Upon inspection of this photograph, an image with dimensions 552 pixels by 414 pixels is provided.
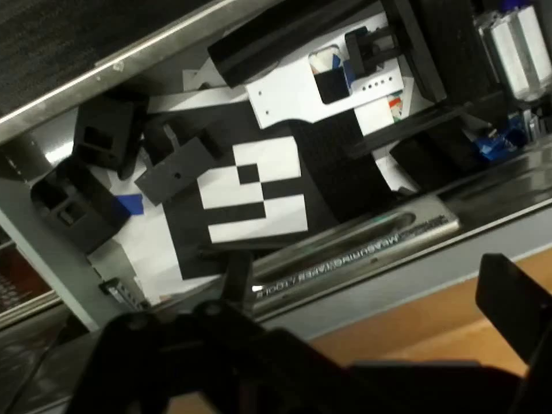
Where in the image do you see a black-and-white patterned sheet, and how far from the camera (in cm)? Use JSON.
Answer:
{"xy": [275, 159], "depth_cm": 41.3}

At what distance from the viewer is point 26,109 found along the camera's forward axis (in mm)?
327

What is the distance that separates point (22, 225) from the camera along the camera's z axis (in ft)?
1.30

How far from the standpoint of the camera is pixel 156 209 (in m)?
0.43

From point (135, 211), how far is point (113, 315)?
11.6cm

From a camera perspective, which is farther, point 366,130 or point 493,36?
point 366,130

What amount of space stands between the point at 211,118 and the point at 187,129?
0.084 ft

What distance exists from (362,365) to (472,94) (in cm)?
33.2

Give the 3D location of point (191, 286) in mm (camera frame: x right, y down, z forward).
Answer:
(-93, 88, 466)

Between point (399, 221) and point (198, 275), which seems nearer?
point (399, 221)

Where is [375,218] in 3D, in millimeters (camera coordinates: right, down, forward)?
(84, 9, 351)

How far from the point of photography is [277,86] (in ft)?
1.22

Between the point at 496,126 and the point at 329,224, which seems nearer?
the point at 496,126

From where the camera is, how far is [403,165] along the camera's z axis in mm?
413

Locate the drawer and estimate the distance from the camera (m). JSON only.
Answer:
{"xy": [41, 252], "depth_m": 0.402}

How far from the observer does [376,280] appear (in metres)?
0.29

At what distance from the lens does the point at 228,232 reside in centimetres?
44.2

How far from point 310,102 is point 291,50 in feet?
0.17

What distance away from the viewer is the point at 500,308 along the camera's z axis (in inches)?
5.57
